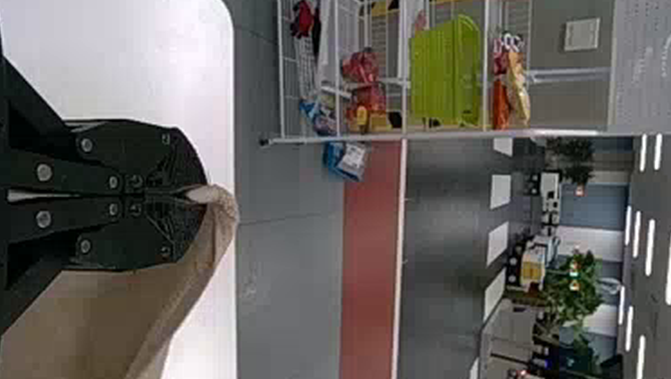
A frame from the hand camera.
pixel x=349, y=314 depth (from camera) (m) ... 2.5
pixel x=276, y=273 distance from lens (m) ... 1.9
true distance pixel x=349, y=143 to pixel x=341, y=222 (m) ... 0.5
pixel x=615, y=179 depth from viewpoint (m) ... 11.4
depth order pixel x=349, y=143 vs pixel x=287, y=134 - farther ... pixel x=349, y=143
